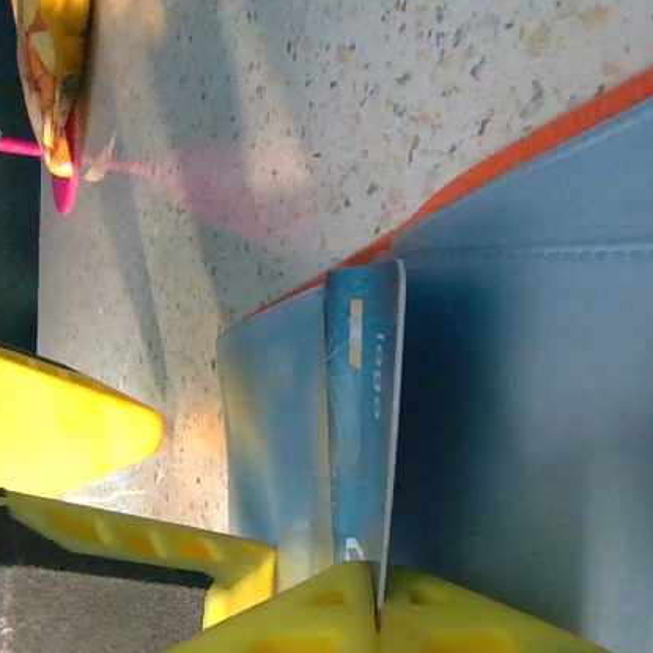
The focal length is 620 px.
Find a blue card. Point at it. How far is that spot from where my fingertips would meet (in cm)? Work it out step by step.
Where the fingertips would meet: at (379, 598), depth ≈ 9.3 cm
Blue card: at (367, 411), depth ≈ 8.3 cm
Forward = object depth − fingertip depth = 8.3 − 9.3 = -1.0 cm
Right of the fingertips ≈ -0.2 cm
Down from the fingertips ≈ -2.9 cm
Total distance = √(forward² + right² + down²) = √((-1.0)² + (-0.2)² + (-2.9)²) = 3.1 cm
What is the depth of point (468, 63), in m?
0.100
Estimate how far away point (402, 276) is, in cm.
7.9
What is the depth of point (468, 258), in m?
0.094
